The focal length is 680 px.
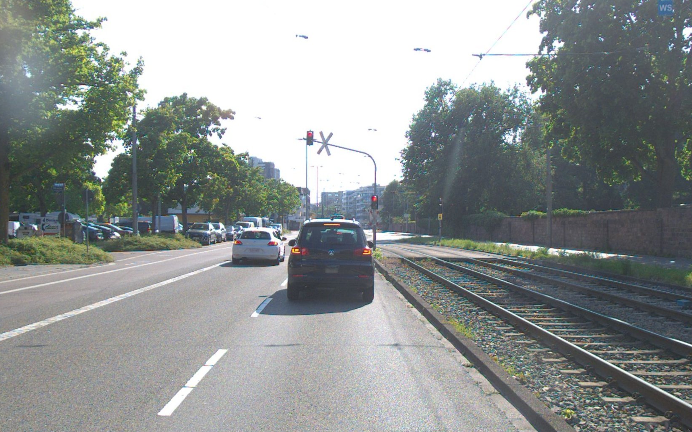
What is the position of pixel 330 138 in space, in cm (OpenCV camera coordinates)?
(-84, -403, 3708)

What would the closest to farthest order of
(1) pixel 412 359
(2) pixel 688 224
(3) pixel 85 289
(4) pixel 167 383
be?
(4) pixel 167 383
(1) pixel 412 359
(3) pixel 85 289
(2) pixel 688 224

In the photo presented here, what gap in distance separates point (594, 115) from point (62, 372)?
2534cm

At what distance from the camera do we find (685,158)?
31821mm

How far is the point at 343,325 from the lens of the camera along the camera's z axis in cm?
1036

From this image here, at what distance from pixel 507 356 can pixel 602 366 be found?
1.13 metres

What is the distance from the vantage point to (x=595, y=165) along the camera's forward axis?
111ft

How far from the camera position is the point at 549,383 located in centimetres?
662

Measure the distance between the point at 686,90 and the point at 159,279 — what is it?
20.0 metres

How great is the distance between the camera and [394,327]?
10.4 meters

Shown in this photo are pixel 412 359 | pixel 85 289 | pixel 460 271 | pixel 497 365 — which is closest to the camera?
pixel 497 365

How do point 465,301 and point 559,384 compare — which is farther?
point 465,301

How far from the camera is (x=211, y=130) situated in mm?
59058

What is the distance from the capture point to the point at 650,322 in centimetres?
1125

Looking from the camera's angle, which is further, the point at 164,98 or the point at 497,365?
the point at 164,98

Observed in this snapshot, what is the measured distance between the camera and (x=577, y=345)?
30.3ft

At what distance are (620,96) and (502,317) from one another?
18.1 m

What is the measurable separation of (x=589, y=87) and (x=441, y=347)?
23047 millimetres

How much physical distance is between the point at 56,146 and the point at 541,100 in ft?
76.3

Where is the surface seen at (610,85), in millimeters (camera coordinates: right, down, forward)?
(10366, -4893, 26528)

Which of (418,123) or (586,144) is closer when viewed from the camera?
(586,144)

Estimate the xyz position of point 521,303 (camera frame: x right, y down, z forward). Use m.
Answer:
(3.73, 1.77, 14.33)

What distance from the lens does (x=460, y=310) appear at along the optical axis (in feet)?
41.7
